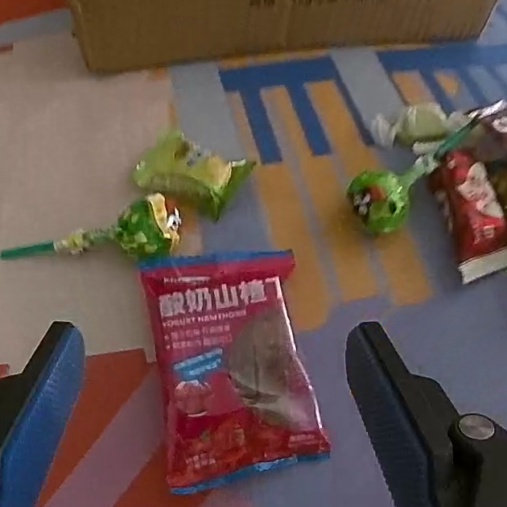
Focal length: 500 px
width of the red yogurt hawthorn packet at (241, 402)?
About 4.7 cm.
depth of the red yogurt hawthorn packet at (241, 402)
About 15.0 cm.
